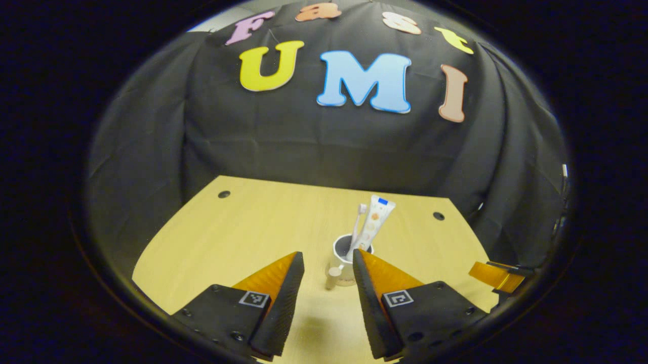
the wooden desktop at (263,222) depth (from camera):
48 centimeters.
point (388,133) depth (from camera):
58 centimeters.
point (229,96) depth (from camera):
55 centimeters.
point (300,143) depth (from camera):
64 centimeters.
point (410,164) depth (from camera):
62 centimeters.
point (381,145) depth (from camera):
61 centimeters.
